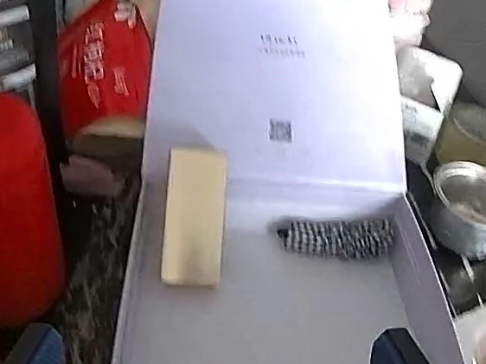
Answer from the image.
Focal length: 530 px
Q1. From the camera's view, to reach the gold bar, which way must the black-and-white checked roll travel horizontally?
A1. left

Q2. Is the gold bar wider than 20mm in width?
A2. yep

